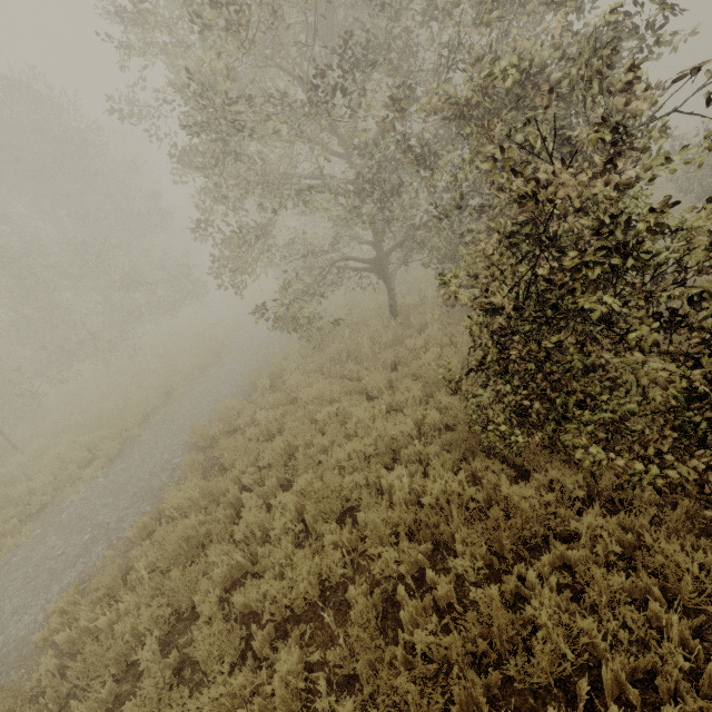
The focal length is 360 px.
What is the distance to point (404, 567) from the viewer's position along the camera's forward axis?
4195mm

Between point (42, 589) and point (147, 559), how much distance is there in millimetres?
2168

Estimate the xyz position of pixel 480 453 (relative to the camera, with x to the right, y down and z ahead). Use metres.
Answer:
(1.76, 1.38, 5.05)

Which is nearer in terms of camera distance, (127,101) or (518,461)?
(518,461)

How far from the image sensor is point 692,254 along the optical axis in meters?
2.60

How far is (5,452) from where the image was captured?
38.1ft

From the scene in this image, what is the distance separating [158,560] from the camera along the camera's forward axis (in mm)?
5660

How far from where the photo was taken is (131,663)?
4340 millimetres

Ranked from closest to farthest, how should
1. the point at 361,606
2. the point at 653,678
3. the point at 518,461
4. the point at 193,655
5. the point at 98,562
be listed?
the point at 653,678
the point at 361,606
the point at 193,655
the point at 518,461
the point at 98,562

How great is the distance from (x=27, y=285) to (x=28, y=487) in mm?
10546

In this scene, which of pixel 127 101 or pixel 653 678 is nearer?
pixel 653 678

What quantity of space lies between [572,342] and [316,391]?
5.78 m

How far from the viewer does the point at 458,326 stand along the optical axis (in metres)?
10.1

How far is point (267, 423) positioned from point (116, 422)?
677 centimetres

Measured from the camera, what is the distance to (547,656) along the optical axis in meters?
2.90

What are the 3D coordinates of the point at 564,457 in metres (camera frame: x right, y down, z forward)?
(2.38, 1.16, 4.07)

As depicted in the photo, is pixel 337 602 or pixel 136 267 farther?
pixel 136 267

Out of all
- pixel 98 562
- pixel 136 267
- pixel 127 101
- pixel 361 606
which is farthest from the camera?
pixel 136 267

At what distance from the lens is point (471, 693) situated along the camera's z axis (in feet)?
9.82

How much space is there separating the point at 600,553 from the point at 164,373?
15.1 metres

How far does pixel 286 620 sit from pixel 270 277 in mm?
31356

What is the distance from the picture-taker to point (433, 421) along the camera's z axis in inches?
259

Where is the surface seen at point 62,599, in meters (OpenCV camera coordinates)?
(-4.24, 3.51, 5.14)
